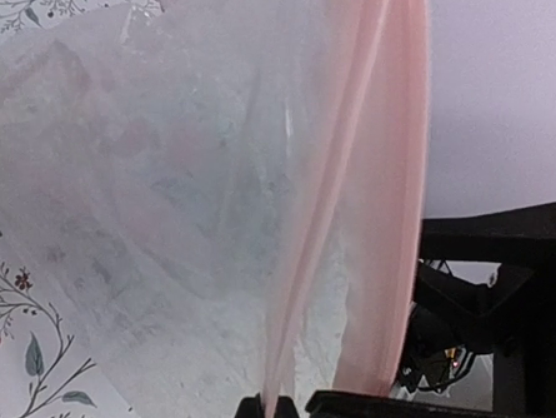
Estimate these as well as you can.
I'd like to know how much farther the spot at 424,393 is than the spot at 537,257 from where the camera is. 0.437 m
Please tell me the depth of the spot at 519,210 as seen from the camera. 0.122 m
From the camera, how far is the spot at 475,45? 0.609 m
